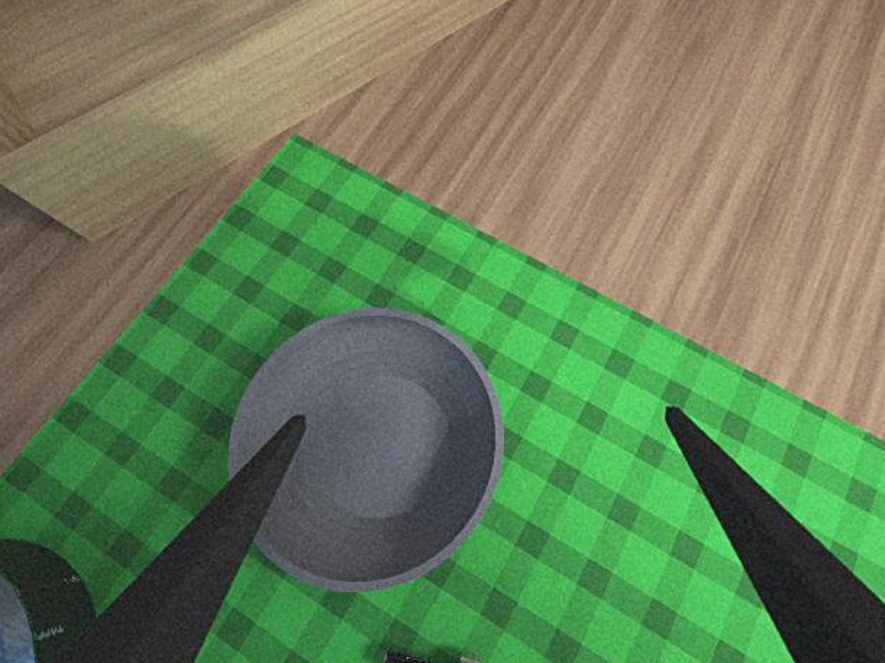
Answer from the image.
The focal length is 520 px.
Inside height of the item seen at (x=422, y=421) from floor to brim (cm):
2.7
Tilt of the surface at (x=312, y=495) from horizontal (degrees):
52
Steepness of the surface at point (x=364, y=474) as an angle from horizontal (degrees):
0
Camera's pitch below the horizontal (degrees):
73
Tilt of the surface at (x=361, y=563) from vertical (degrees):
29
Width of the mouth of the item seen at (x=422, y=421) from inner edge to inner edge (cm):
8.4
